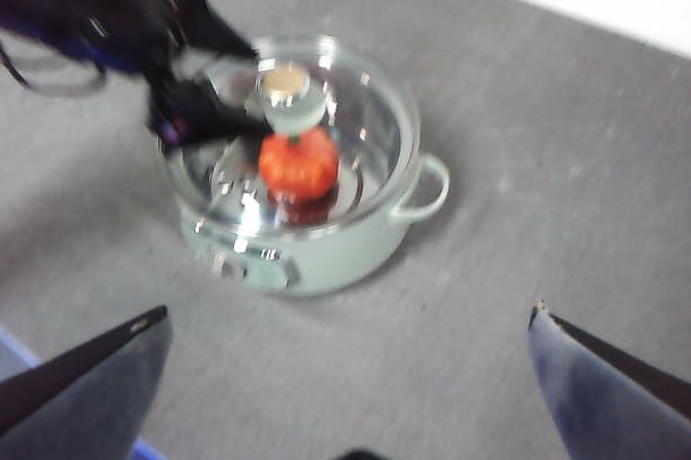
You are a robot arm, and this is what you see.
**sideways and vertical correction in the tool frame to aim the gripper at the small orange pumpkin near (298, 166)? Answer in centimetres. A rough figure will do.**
The in-plane displacement from the gripper axis to the small orange pumpkin near (298, 166) amounts to 5 centimetres to the left and 6 centimetres down.

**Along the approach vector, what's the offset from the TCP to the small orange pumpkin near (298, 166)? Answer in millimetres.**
Close to 366 millimetres.

